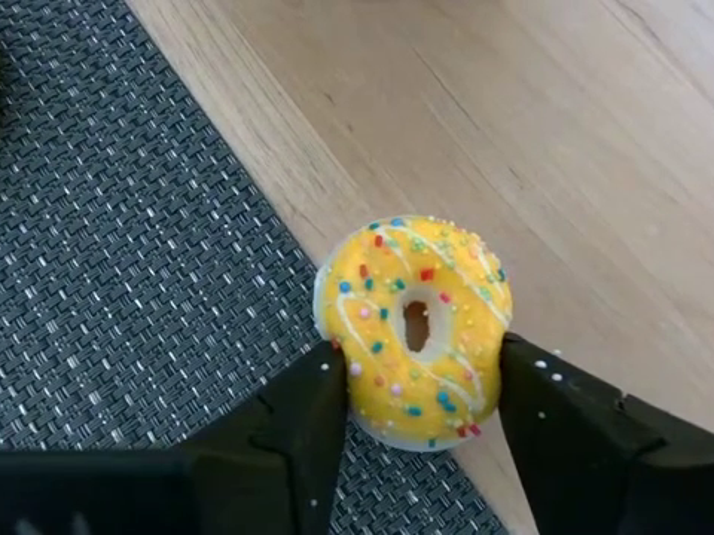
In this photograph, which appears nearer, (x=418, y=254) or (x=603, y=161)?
(x=418, y=254)

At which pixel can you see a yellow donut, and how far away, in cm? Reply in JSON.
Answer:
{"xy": [415, 349], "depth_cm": 9.7}

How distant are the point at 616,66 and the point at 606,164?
30mm

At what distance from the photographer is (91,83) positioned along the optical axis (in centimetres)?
12.8

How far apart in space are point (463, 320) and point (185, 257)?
6.8cm

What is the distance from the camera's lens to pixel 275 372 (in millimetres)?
113

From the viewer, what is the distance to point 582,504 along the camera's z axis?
6.9 cm

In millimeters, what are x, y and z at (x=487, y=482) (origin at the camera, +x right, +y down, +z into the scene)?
(29, 48, 107)

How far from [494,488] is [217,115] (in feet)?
0.370

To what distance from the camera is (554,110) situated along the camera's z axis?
0.127 m

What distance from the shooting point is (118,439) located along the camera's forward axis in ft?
0.360

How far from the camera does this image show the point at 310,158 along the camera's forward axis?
124mm

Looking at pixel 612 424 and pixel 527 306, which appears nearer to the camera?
pixel 612 424

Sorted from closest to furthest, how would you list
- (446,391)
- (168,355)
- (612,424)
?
(612,424)
(446,391)
(168,355)

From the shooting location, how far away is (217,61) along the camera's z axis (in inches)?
5.12

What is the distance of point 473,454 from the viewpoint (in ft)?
0.356

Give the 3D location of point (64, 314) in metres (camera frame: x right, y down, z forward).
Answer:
(-0.068, 0.011, 0.116)

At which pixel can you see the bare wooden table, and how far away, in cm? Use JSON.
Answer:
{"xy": [643, 177], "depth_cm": 12.3}
